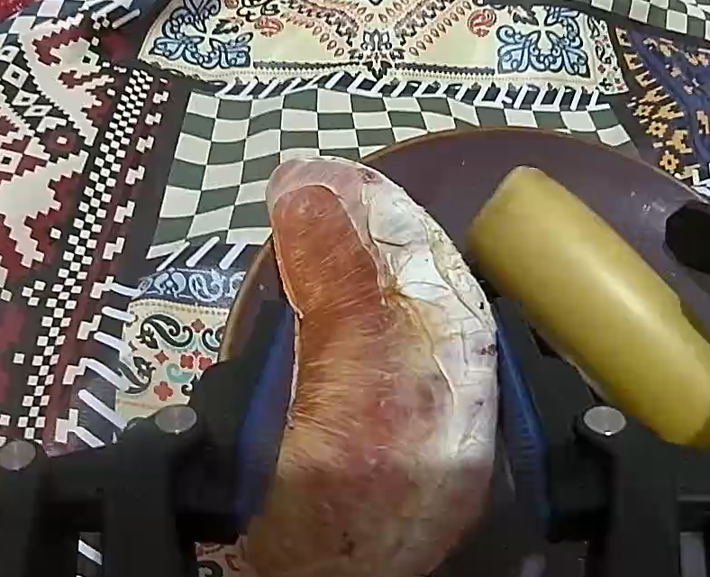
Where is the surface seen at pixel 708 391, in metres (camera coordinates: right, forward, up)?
(0.092, 0.124, -0.032)

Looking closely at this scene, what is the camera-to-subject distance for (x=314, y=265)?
0.12m

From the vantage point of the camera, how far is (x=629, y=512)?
6.2 centimetres

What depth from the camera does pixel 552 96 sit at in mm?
244

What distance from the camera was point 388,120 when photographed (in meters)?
0.22

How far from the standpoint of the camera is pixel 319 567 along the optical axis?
0.10m

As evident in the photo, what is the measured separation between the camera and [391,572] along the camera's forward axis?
9.5cm

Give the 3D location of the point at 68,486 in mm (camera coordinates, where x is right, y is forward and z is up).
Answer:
(-42, 71, -31)

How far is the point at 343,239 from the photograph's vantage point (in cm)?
11.8

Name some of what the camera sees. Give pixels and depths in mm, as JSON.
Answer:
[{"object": "cylinder", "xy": [608, 305], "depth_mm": 138}, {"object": "curved reddish-brown fruit slice", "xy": [382, 388], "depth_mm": 104}, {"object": "dark purple plate", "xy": [582, 160], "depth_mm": 182}]

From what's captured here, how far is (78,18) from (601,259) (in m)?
0.23

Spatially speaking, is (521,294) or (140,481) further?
(521,294)

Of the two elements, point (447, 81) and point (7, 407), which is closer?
point (7, 407)

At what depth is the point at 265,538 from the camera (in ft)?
0.33

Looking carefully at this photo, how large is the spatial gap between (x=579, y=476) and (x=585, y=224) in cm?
9.4

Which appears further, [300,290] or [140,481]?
[300,290]

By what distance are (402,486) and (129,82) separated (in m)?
0.19

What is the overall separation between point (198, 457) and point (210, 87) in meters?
0.19
